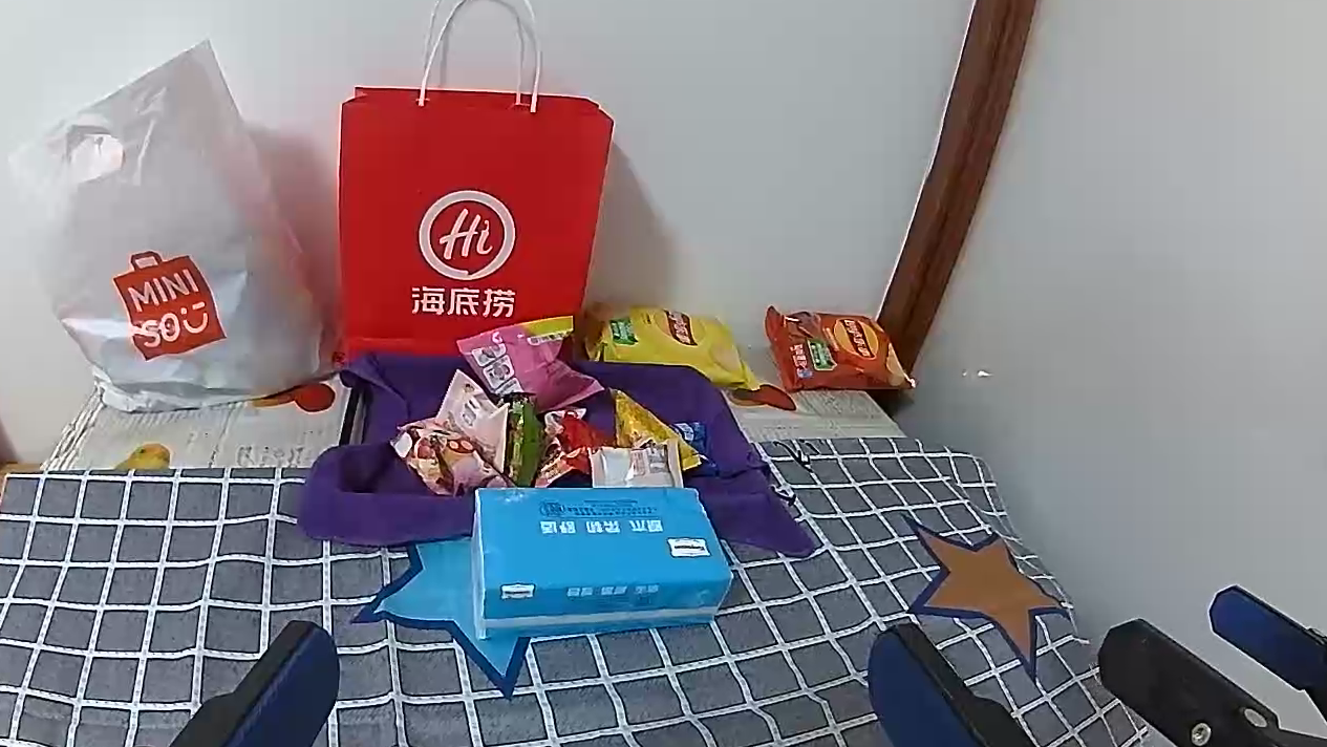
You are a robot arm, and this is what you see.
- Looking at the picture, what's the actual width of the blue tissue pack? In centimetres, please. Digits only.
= 9.2
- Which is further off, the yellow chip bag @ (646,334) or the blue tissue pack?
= yellow chip bag
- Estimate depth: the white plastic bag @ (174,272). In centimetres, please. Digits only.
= 43.4
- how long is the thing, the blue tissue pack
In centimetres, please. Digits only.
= 15.7
